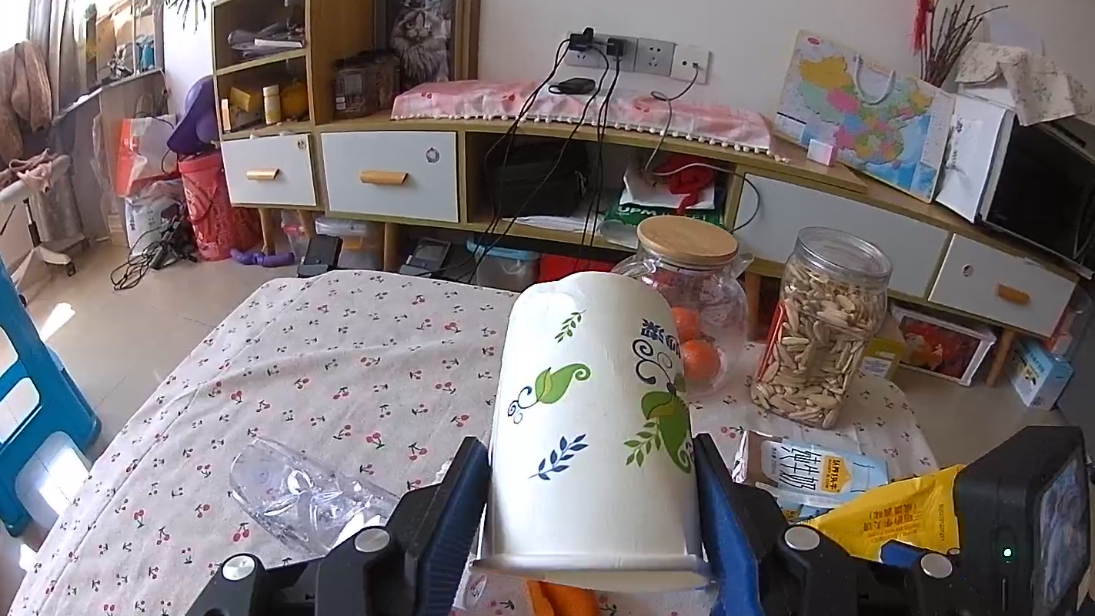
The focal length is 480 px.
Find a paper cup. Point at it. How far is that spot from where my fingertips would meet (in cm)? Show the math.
Where the fingertips would meet: at (586, 455), depth ≈ 13.1 cm
Paper cup: at (595, 504), depth ≈ 8.8 cm
Forward = object depth − fingertip depth = 8.8 − 13.1 = -4.3 cm
Right of the fingertips ≈ 0.2 cm
Down from the fingertips ≈ -0.1 cm
Straight-line distance = √(forward² + right² + down²) = √((-4.3)² + 0.2² + (-0.1)²) = 4.3 cm
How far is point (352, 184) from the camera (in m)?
0.944
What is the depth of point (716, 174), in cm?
84.6
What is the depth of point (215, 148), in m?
1.016
